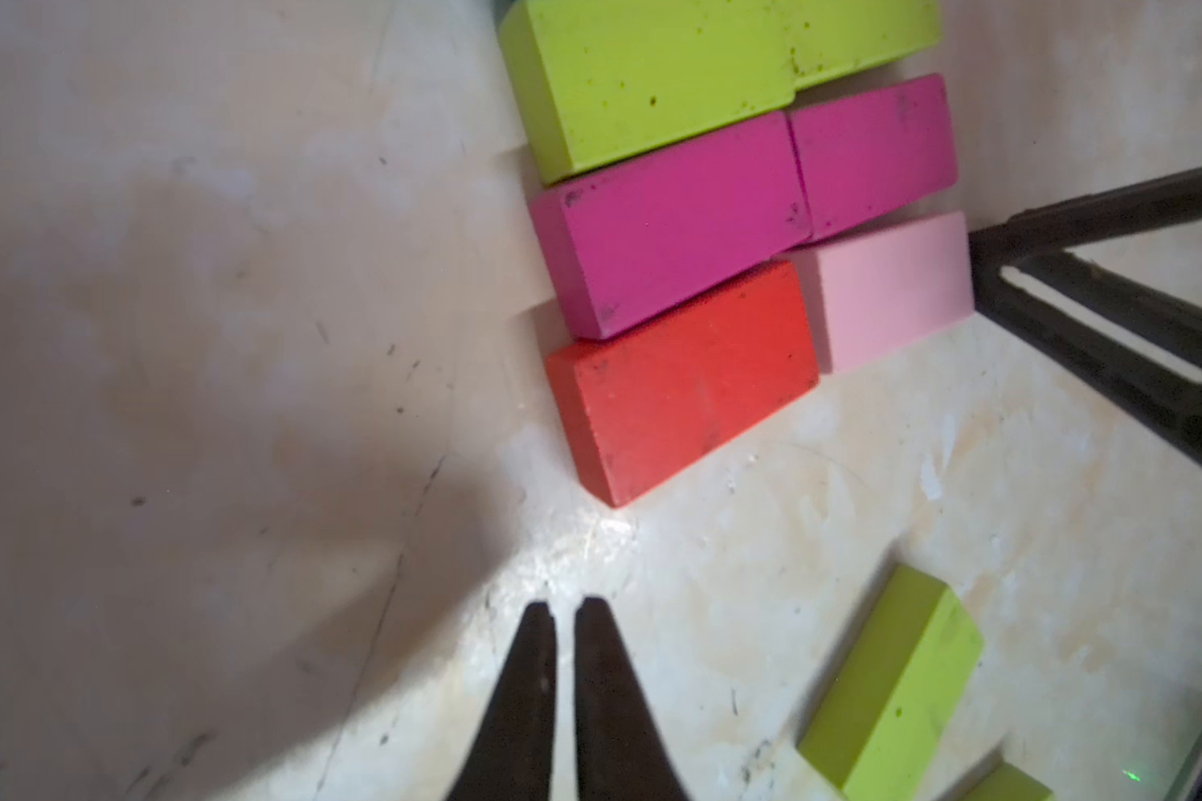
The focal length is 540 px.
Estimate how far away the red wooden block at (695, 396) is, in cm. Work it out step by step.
True span ≈ 3.0 cm
Edge pixels: (662, 315), (717, 447)
Span in the image = √((717 − 662)² + (447 − 315)²) = 143 px
Depth = focal length × true span / span in the image = 540 × 3.0 / 143 = 11.3 cm
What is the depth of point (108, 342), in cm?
8.3
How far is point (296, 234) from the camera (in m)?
0.09
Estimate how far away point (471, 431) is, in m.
0.11
